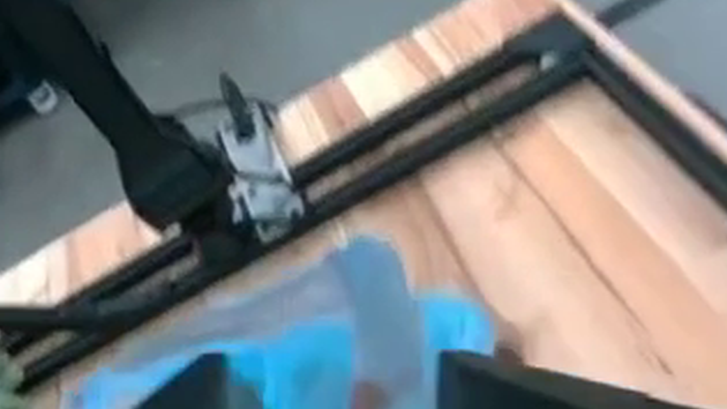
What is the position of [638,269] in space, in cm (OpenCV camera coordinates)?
(20.1, 4.9, 58.2)

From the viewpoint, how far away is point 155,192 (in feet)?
1.979

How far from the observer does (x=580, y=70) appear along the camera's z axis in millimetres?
699

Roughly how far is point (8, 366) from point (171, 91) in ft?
5.690

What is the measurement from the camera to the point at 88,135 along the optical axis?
7.417 feet

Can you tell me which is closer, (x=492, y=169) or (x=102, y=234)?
(x=492, y=169)

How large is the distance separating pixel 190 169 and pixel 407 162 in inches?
8.17

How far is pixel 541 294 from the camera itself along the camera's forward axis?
595 mm

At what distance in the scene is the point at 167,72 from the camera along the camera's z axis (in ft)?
7.691

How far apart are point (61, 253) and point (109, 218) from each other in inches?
2.74

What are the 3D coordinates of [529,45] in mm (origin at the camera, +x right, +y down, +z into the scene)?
(150, -146, 729)

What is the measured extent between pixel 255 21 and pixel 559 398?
235.2cm

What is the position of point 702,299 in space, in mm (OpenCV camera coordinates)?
(233, 67, 551)

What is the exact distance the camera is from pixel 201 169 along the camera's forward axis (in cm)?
61.6

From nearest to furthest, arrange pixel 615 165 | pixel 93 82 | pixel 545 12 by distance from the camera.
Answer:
pixel 93 82, pixel 615 165, pixel 545 12

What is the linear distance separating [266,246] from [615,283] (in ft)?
0.999

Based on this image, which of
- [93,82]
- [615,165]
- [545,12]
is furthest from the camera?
[545,12]

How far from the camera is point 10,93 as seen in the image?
240.8 centimetres

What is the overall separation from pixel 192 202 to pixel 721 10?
1.474 meters

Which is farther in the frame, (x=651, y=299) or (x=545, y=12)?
(x=545, y=12)

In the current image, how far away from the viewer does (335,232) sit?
70.4 cm

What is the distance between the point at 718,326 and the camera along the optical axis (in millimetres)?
536

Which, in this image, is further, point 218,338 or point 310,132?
point 310,132
